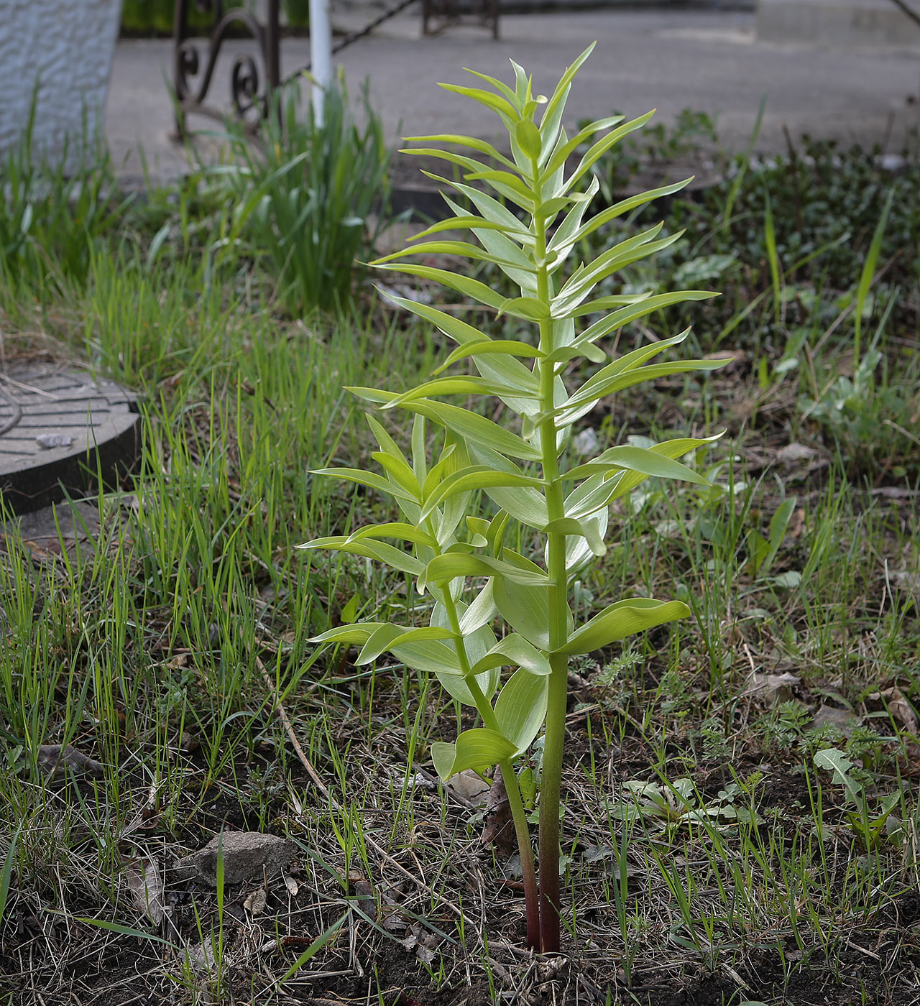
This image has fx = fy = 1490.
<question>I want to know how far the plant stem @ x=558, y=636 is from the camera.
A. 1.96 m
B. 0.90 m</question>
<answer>B.</answer>
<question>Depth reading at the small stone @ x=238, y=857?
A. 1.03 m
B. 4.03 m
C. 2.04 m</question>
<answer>A.</answer>
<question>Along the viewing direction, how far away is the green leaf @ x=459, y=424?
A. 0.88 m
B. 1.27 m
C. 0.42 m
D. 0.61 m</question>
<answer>A.</answer>
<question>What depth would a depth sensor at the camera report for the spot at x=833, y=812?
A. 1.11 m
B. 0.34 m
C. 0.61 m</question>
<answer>A.</answer>
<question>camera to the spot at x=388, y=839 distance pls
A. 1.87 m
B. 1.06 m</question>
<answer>B.</answer>
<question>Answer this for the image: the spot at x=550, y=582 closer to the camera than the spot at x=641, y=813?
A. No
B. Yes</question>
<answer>B.</answer>
